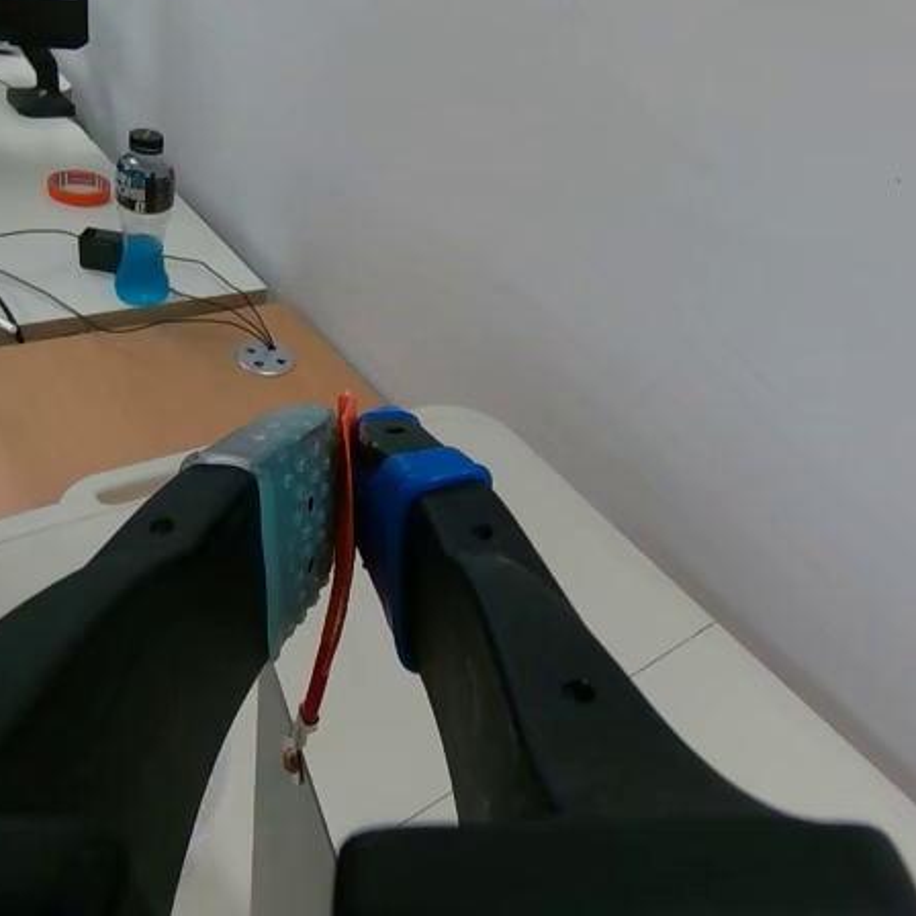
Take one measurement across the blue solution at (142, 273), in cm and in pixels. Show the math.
Actual size ≈ 8.9 cm
Edges: (142, 236), (142, 305)
Size in pixels = 305 - 236 = 69 px
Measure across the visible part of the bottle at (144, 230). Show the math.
Actual size ≈ 22.4 cm
Edges: (143, 305), (146, 130)
Size in pixels = √((146 - 143)² + (305 - 130)²) = 175 px
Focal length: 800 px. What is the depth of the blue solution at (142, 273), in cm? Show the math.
Depth = focal length × actual size / size in pixels = 800 × 8.9 / 69 = 103.2 cm
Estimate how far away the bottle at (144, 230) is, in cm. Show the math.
Depth = focal length × actual size / size in pixels = 800 × 22.4 / 175 = 102.4 cm
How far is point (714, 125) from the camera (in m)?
0.598
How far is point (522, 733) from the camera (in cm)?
6.2
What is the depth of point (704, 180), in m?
0.615
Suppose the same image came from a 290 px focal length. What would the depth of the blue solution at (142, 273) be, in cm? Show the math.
Depth = focal length × actual size / size in pixels = 290 × 8.9 / 69 = 37.4 cm
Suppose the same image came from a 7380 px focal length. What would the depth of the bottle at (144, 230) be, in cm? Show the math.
Depth = focal length × actual size / size in pixels = 7380 × 22.4 / 175 = 944.6 cm
